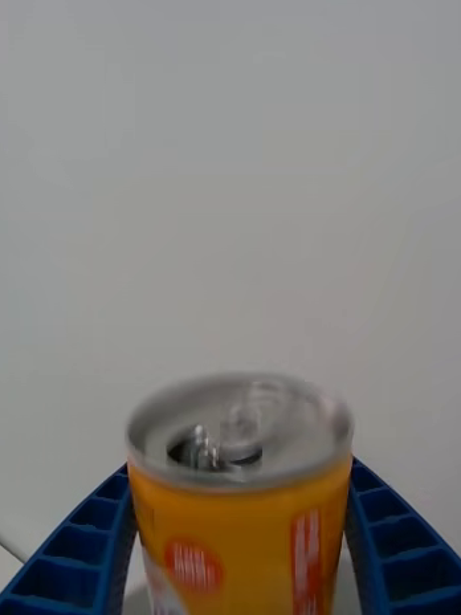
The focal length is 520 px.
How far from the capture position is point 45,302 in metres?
0.362

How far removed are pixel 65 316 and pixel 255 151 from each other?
189mm

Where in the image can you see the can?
(241, 532)

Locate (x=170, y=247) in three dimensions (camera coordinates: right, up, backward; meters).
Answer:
(-0.032, 0.032, -0.275)

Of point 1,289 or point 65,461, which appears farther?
point 65,461

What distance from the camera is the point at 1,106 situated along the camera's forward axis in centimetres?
32.4

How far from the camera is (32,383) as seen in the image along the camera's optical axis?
41.1cm

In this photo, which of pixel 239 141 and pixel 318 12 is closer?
pixel 318 12

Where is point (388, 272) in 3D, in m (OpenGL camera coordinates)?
(0.063, 0.014, -0.208)

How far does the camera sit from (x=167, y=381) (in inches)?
12.16

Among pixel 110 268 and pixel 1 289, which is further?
pixel 1 289

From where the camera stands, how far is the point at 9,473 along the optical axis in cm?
49.3

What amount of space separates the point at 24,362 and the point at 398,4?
349mm

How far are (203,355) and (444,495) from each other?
137 millimetres

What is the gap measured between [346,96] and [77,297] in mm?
213

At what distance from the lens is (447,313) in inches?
7.79

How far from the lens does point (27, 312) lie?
380mm

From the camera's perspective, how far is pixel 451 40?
17.1cm
